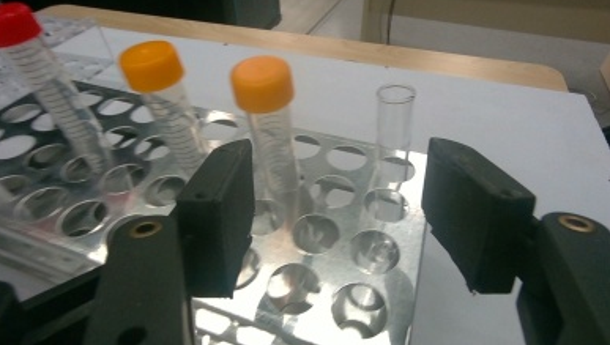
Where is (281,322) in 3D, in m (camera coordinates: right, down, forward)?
(-0.007, 0.048, 0.110)

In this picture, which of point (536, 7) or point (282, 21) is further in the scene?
point (282, 21)

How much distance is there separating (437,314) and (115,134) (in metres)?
0.20

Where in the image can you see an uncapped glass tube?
(394,129)

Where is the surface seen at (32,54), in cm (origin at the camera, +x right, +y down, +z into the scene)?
(-11.9, -5.2, 15.1)

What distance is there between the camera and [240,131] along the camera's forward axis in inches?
7.17

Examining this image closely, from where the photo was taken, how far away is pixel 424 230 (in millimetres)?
135

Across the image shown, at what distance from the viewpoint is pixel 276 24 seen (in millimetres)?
2033

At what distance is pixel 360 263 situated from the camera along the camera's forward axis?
0.12m

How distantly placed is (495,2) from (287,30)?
4.097ft

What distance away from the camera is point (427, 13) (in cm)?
137.3

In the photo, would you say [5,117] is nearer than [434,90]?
Yes

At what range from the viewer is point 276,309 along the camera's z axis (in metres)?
0.11

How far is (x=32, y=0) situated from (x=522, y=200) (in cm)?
142.6

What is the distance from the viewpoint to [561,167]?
0.26 meters

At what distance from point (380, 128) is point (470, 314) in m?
0.12

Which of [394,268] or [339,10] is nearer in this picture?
[394,268]

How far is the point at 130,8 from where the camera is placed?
1.28m
